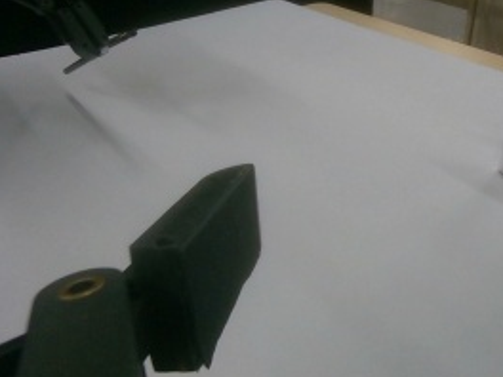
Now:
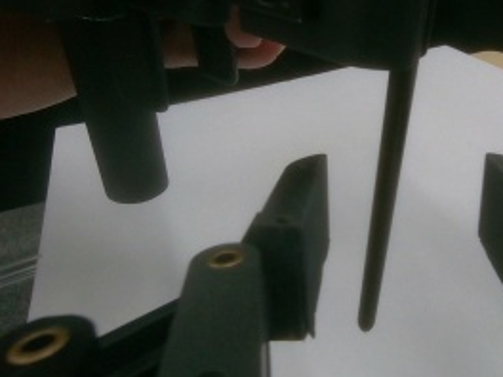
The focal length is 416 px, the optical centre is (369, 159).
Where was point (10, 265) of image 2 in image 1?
out of view
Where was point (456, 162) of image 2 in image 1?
[272, 77]
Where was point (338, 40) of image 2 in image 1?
moved
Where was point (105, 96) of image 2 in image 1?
out of view
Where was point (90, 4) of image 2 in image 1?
moved
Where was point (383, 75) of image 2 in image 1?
[220, 23]
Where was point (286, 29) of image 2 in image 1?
moved
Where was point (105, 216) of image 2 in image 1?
out of view
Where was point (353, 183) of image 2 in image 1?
[187, 98]
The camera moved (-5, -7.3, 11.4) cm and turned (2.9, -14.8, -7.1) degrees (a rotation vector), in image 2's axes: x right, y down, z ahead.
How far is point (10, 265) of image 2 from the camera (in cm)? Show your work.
Same point in image 1: out of view, so can't triangulate
Depth by eye ≈ 121.3 cm
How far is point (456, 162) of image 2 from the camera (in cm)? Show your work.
Same point in image 1: (272, 77)
Lens distortion: small
Without the rotation = (272, 77) rotated by (-2.9, 14.8, 7.1) degrees = (390, 96)
Shift in x = 390 - 456 = -66 px
Pixels from centre = 390 - 369 = 21 px
Depth = (focal length × move right - pixels from centre × move ahead) / shift = (416 × (-5) - 21 × 11.4) / (-66) = (-2080 - 239.4) / (-66) = -2319.4 / (-66) = 35.1 cm
